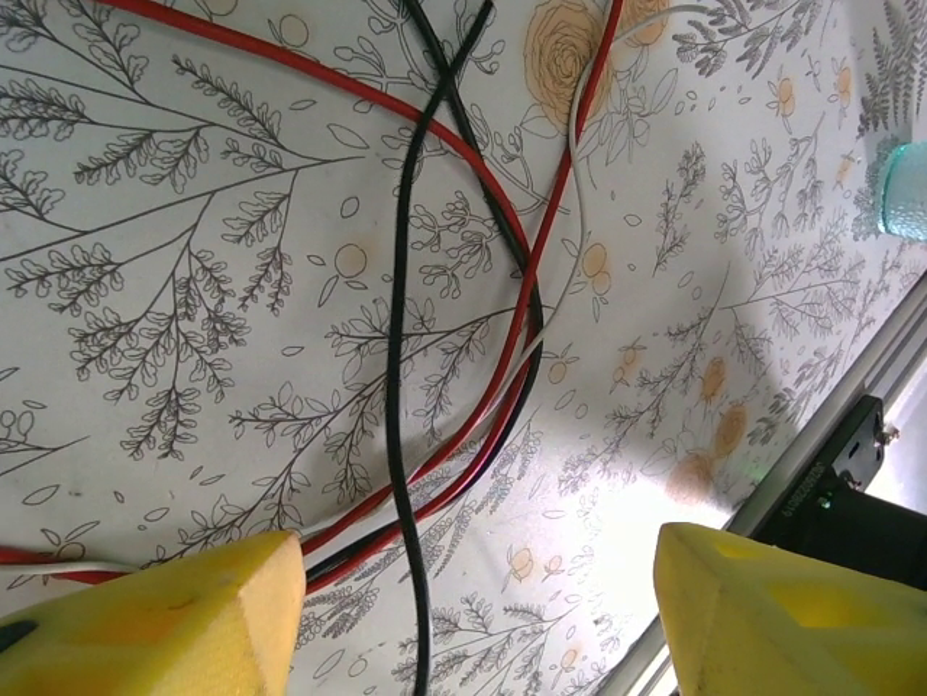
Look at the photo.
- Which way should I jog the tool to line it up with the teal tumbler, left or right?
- right
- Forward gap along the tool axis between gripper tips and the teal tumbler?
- 26.3cm
